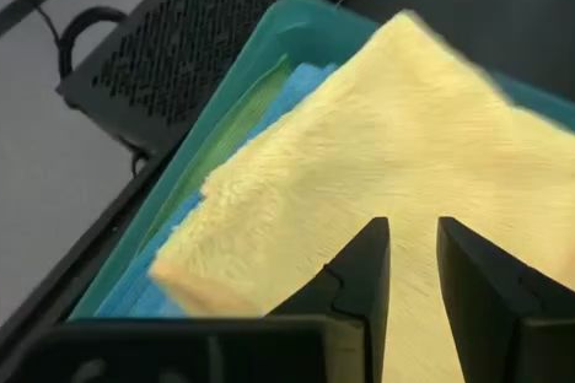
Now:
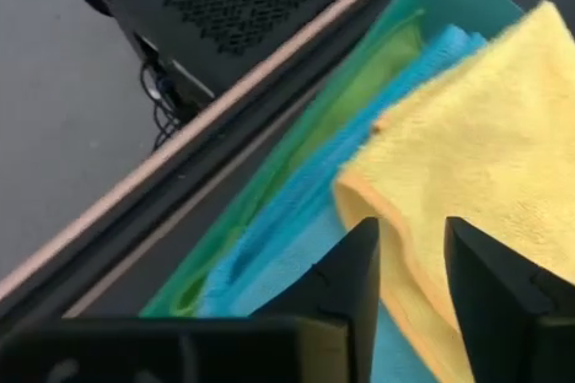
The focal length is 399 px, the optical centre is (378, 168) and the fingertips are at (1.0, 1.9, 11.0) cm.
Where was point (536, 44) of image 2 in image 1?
[389, 58]
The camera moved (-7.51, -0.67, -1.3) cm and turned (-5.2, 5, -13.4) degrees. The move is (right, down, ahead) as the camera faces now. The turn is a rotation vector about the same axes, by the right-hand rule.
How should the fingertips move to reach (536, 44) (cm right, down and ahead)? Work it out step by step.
Same point in image 1: (389, 58)
Lens distortion: small
With the camera's turn undone = (389, 58) rotated by (5.2, -5, 13.4) degrees = (384, 20)
Shift in x = 384 - 536 = -152 px
Pixels from centre = 384 - 378 = 6 px
Depth = (focal length × move right - pixels from centre × move ahead) / shift = (399 × (-7.51) - 6 × (-1.3)) / (-152) = (-2996.49 - (-7.8)) / (-152) = -2988.69 / (-152) = 19.7 cm
Right of the camera = (x - centre x) × depth / focal length = (536 - 378) × 19.7 / 399 = 7.8 cm
Down from the camera = (y - centre y) × depth / focal length = (44 - 168) × 19.7 / 399 = -6.1 cm
From the fingertips = (right, down, depth) - fingertips = (7.8, -6.1, 19.7) - (1.0, 1.9, 11.0) = (6.8, -8.0, 8.7) cm
If I closed now, would that point be between the fingertips? no
